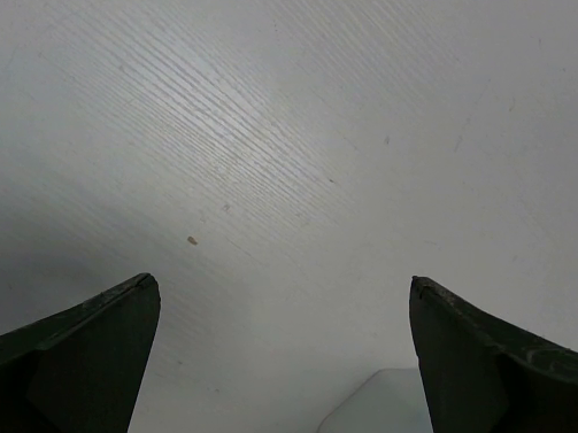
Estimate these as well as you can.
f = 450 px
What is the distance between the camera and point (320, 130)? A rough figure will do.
12 inches

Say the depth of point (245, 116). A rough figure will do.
11 inches

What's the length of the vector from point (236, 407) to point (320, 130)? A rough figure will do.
8 inches

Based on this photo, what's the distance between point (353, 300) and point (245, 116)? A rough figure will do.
6 inches

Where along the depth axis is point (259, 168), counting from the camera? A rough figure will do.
11 inches

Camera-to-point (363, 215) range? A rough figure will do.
13 inches

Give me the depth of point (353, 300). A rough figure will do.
13 inches

